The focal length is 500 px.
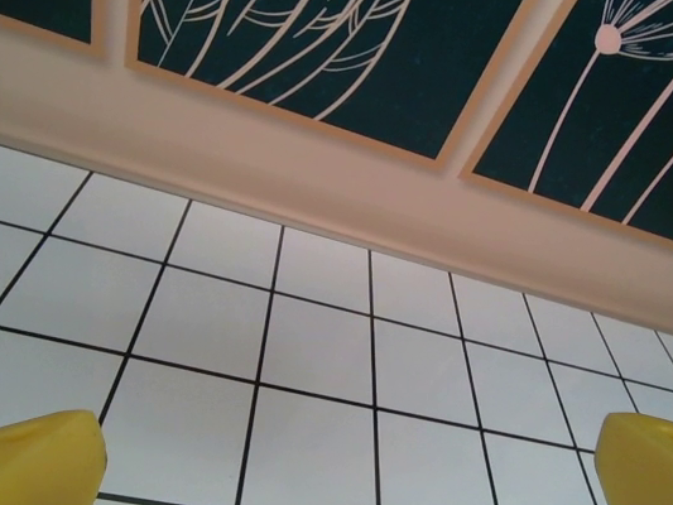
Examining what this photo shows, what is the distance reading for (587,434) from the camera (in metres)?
0.470

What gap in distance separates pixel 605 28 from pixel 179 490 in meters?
0.500

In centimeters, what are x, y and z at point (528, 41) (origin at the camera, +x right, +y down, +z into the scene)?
(17.2, -19.0, 44.3)

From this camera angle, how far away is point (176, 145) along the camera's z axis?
0.523m

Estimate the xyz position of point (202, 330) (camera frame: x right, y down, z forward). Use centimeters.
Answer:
(-11.0, 6.4, 41.3)

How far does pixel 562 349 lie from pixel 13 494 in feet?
1.868

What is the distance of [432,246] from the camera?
0.598 meters

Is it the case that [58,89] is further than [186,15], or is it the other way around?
[58,89]

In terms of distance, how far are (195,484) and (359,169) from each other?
340 mm

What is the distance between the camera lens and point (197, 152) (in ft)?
1.733

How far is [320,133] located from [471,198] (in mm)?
184

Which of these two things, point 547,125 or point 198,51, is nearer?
point 198,51

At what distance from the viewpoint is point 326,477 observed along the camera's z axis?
14.05 inches

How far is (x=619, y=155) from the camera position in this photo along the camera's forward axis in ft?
1.689

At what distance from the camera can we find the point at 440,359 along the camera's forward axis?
47.8 cm

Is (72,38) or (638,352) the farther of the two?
(638,352)

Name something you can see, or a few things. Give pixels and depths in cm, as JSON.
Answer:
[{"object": "desk", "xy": [322, 442], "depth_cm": 37.6}, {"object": "back wall", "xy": [322, 163], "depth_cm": 53.2}]

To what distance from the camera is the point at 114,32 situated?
45.2cm
